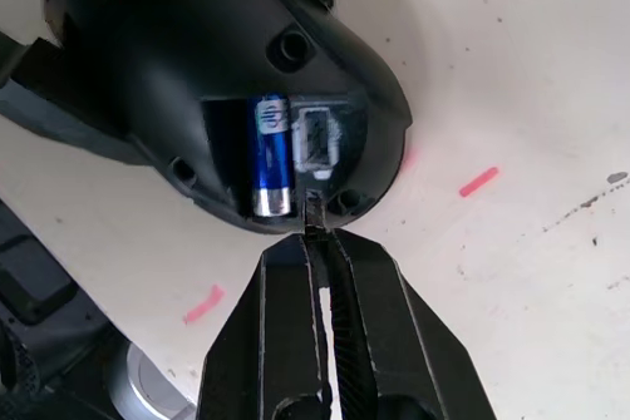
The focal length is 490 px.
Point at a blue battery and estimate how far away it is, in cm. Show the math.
Location: (269, 110)
Edge pixels: (268, 94), (274, 216)
Apparent size = sqrt((274 - 268)**2 + (216 - 94)**2) = 122 px
Physical size ~ 3.3 cm
Depth = focal length * physical size / apparent size = 490 * 3.3 / 122 = 13.3 cm
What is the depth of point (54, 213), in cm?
19.0
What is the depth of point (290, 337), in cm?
6.6
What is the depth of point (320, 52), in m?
0.113
